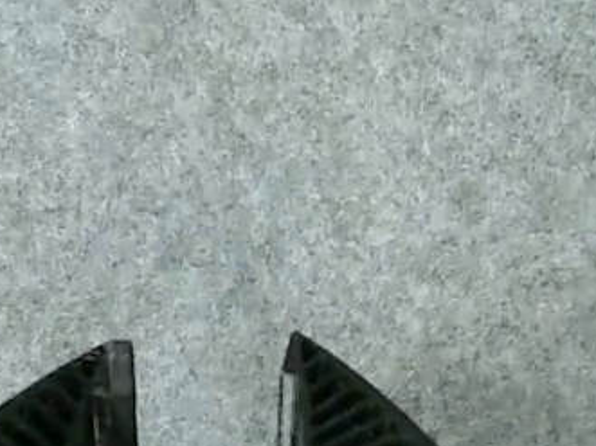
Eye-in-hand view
Input: What is the true 3D distance from pixel (557, 405) to pixel (371, 335) in cm?
Output: 4.9
Input: For this image, determine the depth of pixel (371, 335). (in cm)
Output: 20.9
Input: What's the distance to pixel (469, 60) from the camera position in cm?
Output: 21.9
Input: What's the range from the camera to pixel (251, 15) in cm?
Output: 20.8
Input: How far off is pixel (316, 286) from pixel (191, 398) in cm?
Output: 4.1
